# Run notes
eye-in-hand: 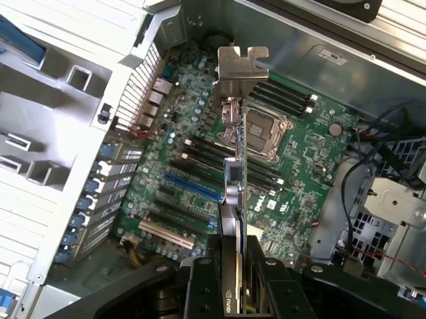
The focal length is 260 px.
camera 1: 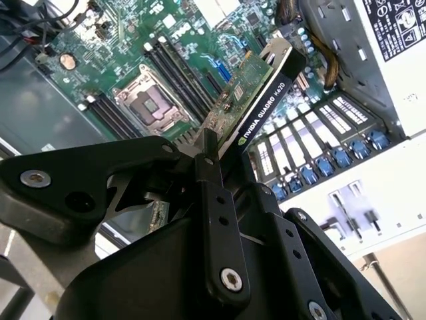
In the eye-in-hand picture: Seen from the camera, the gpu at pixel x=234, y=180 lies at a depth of 5.8in.
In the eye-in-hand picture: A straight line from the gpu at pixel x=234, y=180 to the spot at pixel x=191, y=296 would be 2.9in long.
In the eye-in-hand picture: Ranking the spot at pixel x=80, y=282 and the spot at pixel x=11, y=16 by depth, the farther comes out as the spot at pixel x=11, y=16.
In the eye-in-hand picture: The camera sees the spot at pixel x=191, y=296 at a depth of 3.3in.
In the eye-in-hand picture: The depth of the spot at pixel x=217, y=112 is 15.6in.
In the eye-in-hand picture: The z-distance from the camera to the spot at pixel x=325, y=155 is 15.9in.
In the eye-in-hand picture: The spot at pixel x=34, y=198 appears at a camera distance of 16.3in.
